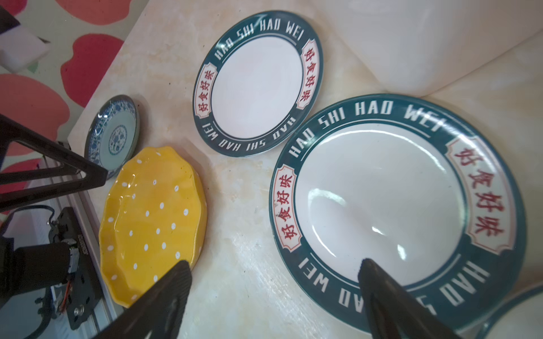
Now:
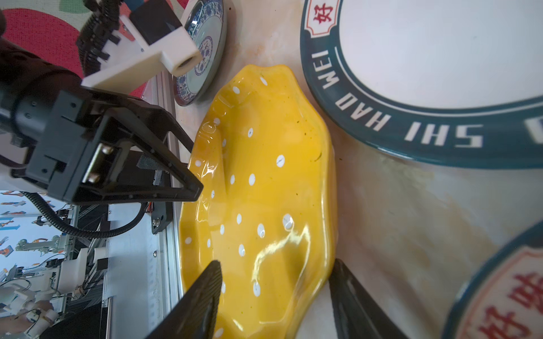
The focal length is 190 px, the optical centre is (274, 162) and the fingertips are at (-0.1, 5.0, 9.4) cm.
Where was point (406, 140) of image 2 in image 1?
[246, 150]
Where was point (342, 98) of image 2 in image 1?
[221, 142]
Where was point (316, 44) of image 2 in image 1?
[203, 121]
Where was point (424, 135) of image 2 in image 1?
[251, 147]
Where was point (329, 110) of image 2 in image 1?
[216, 148]
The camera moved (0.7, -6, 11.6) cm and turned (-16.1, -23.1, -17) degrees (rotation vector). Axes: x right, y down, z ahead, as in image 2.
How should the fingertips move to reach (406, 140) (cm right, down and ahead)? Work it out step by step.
Same point in image 1: (246, 150)
Lens distortion: small
Without the rotation = (246, 150) rotated by (16.1, 23.1, 17) degrees = (338, 96)
Disparity in x = 338 - 406 = -68 px
Pixels from centre = 338 - 274 = 64 px
Depth = (focal length × move right - pixels from centre × move ahead) / disparity = (190 × 0.7 - 64 × 11.6) / (-68) = (133 - 742.4) / (-68) = -609.4 / (-68) = 9.0 cm
Right of the camera = (x - centre x) × depth / focal length = (406 - 274) × 9.0 / 190 = 6.3 cm
Down from the camera = (y - centre y) × depth / focal length = (140 - 162) × 9.0 / 190 = -1.0 cm
From the fingertips = (right, down, depth) - fingertips = (6.3, -1.0, 9.0) - (-0.1, 5.0, 9.4) = (6.4, -6.0, -0.4) cm
Between the fingers? no
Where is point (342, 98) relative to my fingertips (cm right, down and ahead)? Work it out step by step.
Same point in image 1: (221, 142)
Lens distortion: small
Without the rotation = (221, 142) rotated by (16.1, 23.1, 17) degrees = (314, 82)
Disparity in x = 314 - 342 = -28 px
Pixels from centre = 314 - 274 = 40 px
Depth = (focal length × move right - pixels from centre × move ahead) / disparity = (190 × 0.7 - 40 × 11.6) / (-28) = (133 - 464) / (-28) = -331 / (-28) = 11.8 cm
Right of the camera ≈ 4.2 cm
Down from the camera ≈ -3.7 cm
From the fingertips = (right, down, depth) - fingertips = (4.2, -3.7, 11.8) - (-0.1, 5.0, 9.4) = (4.3, -8.7, 2.4) cm
Between the fingers? no
